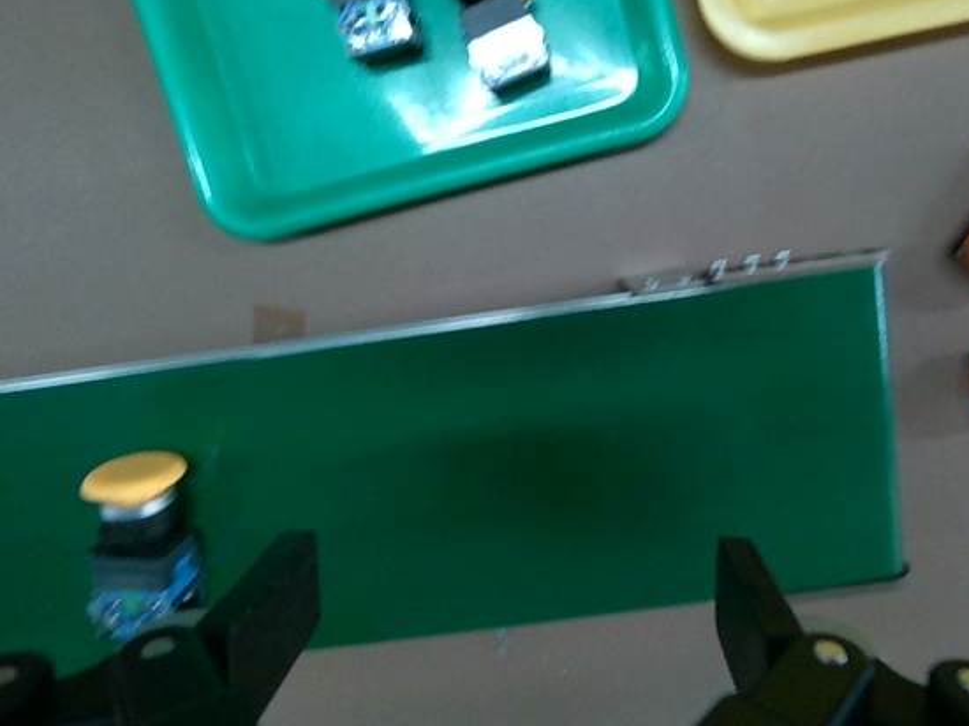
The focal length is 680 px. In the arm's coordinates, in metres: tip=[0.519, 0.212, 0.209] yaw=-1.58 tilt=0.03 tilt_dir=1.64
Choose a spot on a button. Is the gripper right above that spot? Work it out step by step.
Button: pixel (140, 543)
Spot straight below the gripper: (551, 400)
Error right in the image ≈ -0.185 m
Error up in the image ≈ -0.061 m
Image right, in the arm's axes = (cos(yaw), sin(yaw)) = (cos(-1.58), sin(-1.58)) = (-0.009, -1.000)
Image up, in the arm's axes = (-sin(yaw), cos(yaw)) = (1.000, -0.009)
Move = error right × image right + error up × image up = -0.185 × (-0.009, -1.000) + (-0.061) × (1.000, -0.009) = (-0.059, 0.186) m
Target = tip + move = (0.519, 0.212) + (-0.059, 0.186) = (0.460, 0.398) m
Distance to move = √((-0.059)² + 0.186²) = 0.195 m
Lined up (within 0.02 m)? 0.195 ≥ 0.02, so no
